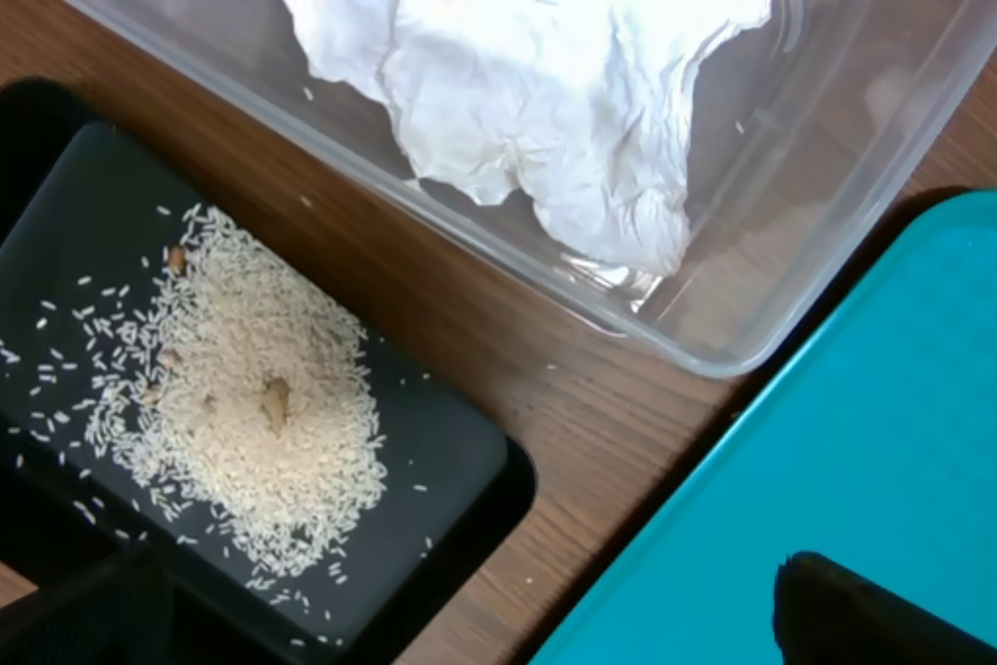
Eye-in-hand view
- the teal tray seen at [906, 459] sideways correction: Right: 21 centimeters.
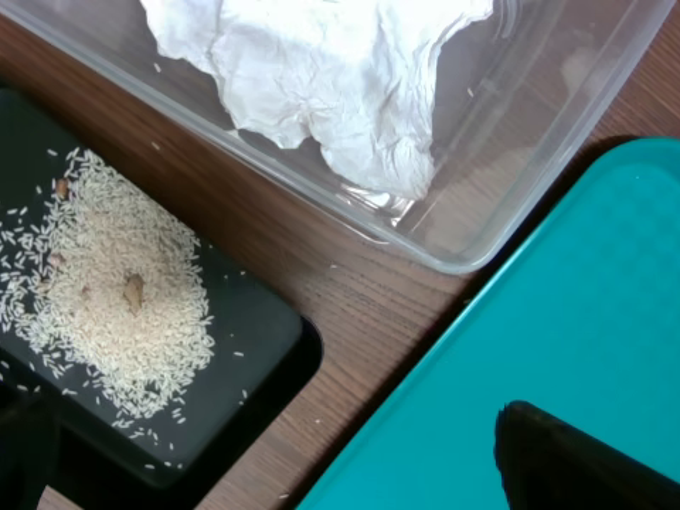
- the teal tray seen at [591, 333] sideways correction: Right: 21 centimeters.
